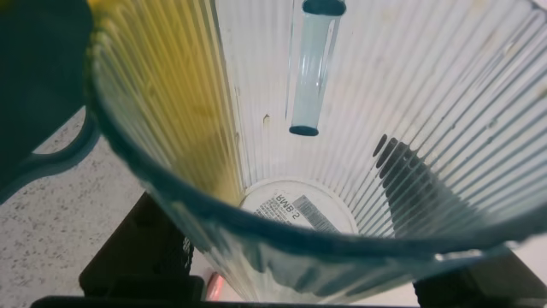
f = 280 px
Prompt: Of pixel (x=41, y=162) and pixel (x=51, y=288), which one is farther from the camera?
Response: Pixel (x=51, y=288).

Prompt: Quick one: depth of pixel (x=48, y=140)?
Response: 118 mm.

Prompt: As seen in the photo, which lies farther from the camera: pixel (x=76, y=258) or pixel (x=144, y=290)?
Response: Pixel (x=76, y=258).

Prompt: Let me know the depth of pixel (x=50, y=215).
Response: 227 mm.

Prompt: How much distance separates the camera from pixel (x=55, y=91)?
Response: 127 mm.

Prompt: how far is pixel (x=76, y=258) from pixel (x=48, y=140) in real life
Response: 211 mm.

